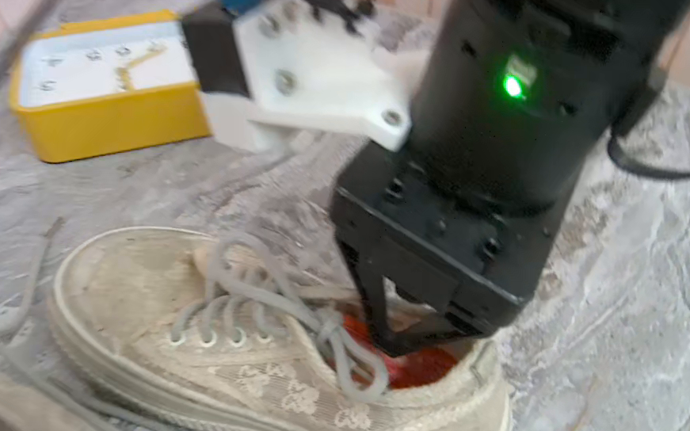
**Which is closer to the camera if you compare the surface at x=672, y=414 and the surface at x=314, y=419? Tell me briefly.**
Going with the surface at x=314, y=419.

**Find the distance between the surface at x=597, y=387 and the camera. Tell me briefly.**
0.28 m.

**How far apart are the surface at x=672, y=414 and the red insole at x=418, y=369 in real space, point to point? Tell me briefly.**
Approximately 0.16 m.

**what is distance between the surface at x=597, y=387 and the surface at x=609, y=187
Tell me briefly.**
Around 0.16 m, point to point.

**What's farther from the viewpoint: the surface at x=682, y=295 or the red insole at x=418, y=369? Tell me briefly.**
the surface at x=682, y=295

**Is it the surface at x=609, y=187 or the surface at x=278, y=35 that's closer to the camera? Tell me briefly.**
I'd say the surface at x=278, y=35.

